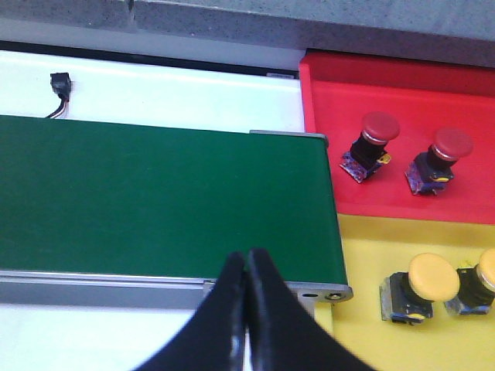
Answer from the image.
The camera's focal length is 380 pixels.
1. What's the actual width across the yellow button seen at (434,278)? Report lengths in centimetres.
3.7 cm
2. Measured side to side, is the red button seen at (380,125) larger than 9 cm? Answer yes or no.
No
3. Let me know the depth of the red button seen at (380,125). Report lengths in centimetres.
38.2 cm
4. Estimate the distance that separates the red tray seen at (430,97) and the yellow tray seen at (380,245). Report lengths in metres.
0.263 m
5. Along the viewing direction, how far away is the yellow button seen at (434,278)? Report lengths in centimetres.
28.8 cm
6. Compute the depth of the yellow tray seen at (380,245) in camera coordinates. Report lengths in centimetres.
38.5 cm
